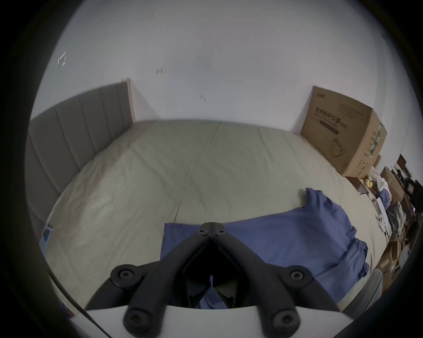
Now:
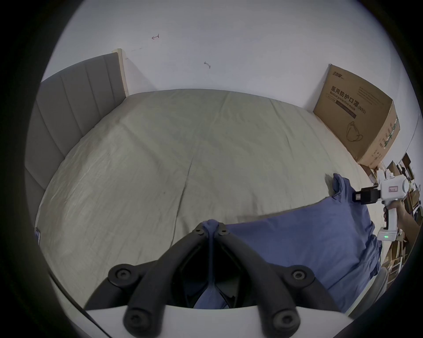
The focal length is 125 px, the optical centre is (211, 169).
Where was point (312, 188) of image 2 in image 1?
[283, 200]
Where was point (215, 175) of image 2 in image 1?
[203, 191]
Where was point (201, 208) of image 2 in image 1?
[192, 212]
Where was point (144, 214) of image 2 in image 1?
[152, 215]
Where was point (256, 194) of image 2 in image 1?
[232, 204]
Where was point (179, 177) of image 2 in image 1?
[178, 192]
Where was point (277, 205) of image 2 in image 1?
[248, 212]
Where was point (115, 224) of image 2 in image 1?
[130, 222]
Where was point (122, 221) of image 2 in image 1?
[135, 219]
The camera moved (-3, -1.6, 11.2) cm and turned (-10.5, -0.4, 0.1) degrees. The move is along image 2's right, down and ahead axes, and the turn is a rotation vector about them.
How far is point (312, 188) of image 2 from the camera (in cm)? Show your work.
In image 1: (283, 200)
Lens distortion: too large to triangulate
Depth ≈ 26.1 cm
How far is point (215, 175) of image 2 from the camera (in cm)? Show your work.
In image 1: (203, 191)
Lens distortion: small
Corrected for the turn = (203, 191) rotated by (10.5, 0.4, -0.1) degrees = (204, 168)
Disparity in x = 204 − 215 = -11 px
Pixels from centre = 204 − 211 = -7 px
Depth = (focal length × move right − pixels from centre × move ahead) ÷ disparity = (125 × (-3) − (-7) × 11.2) ÷ (-11) = (-375 − (-78.4)) ÷ (-11) = -296.6 ÷ (-11) = 27.0 cm
